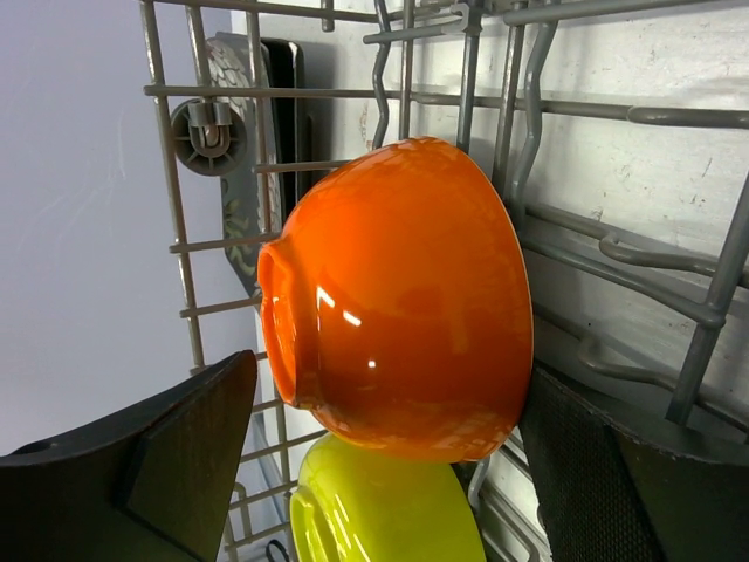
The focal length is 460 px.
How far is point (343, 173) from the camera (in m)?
0.135
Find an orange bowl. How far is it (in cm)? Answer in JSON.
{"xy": [396, 315], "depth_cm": 11.0}
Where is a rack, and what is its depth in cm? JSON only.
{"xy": [459, 18], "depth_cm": 14.3}
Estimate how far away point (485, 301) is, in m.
0.112
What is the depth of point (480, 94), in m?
0.147
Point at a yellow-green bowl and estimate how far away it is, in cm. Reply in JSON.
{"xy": [368, 506], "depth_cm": 17.7}
